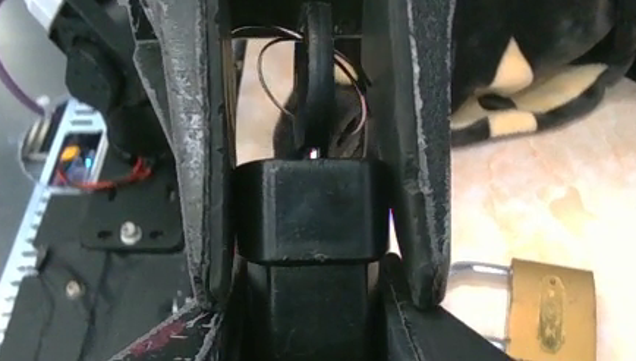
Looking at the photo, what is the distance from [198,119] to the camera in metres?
0.098

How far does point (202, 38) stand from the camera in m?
0.098

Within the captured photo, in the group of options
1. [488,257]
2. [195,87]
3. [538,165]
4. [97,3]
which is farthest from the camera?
[538,165]

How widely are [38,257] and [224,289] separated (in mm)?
360

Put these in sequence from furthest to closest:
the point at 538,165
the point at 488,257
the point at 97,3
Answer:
1. the point at 538,165
2. the point at 488,257
3. the point at 97,3

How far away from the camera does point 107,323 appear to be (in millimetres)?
396

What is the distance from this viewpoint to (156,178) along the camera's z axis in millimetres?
449

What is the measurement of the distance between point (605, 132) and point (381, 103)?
0.408 m

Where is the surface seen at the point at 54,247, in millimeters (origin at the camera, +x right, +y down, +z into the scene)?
(-175, 45, 429)

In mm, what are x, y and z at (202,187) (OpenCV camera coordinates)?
(-18, 1, 99)

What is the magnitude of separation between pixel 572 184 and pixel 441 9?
379mm

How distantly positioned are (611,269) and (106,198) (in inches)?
13.43

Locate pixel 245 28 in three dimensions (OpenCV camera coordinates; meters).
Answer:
(-0.017, -0.036, 0.151)

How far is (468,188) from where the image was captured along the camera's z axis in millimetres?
445

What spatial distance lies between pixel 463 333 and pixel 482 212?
0.350m

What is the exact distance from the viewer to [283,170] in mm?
101

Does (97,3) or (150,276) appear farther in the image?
(150,276)

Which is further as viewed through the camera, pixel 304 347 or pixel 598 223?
pixel 598 223

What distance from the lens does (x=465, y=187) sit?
1.460ft

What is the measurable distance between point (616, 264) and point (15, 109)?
1.512ft

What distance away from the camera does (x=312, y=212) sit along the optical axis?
0.329 ft

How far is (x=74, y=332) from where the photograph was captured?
1.286 feet

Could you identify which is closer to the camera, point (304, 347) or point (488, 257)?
point (304, 347)
